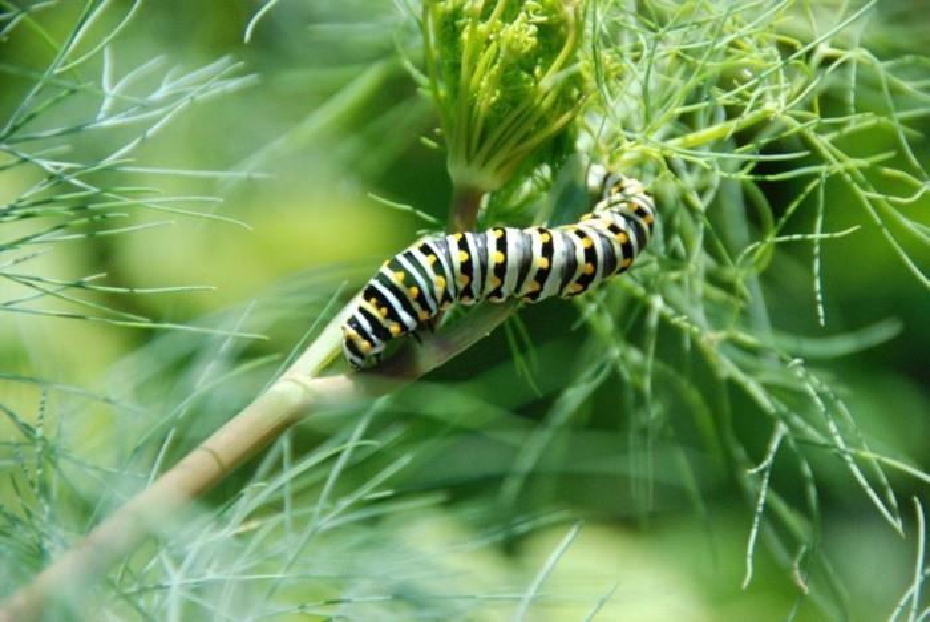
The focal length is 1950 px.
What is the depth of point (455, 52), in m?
0.213
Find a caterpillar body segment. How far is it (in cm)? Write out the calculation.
Pixel: (500, 266)
Endpoints: (343, 324), (654, 213)
Apparent size = sqrt((654 - 343)^2 + (324 - 213)^2) = 330 px
Real size ≈ 3.6 cm
Depth = focal length * real size / apparent size = 1950 * 3.6 / 330 = 21.3 cm
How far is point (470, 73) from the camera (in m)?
0.209
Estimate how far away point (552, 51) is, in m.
0.210
